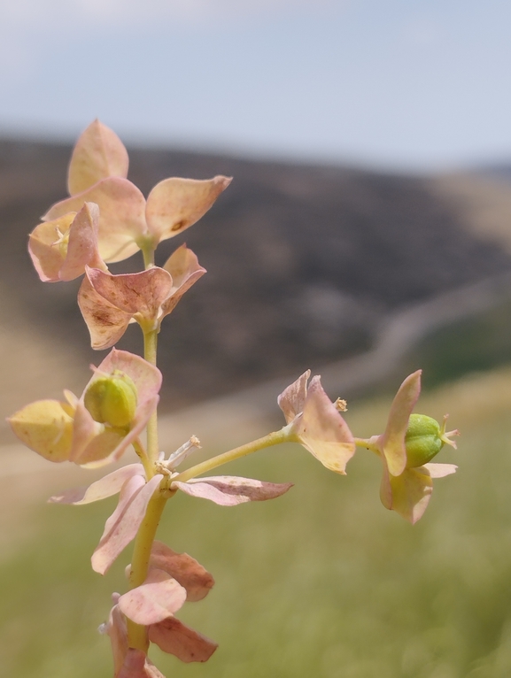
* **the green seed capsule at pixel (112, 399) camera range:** 7 cm
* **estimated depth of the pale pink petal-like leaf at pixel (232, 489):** 7 cm
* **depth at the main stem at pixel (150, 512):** 7 cm
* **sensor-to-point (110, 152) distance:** 9 cm
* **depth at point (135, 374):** 7 cm
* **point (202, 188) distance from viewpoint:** 8 cm
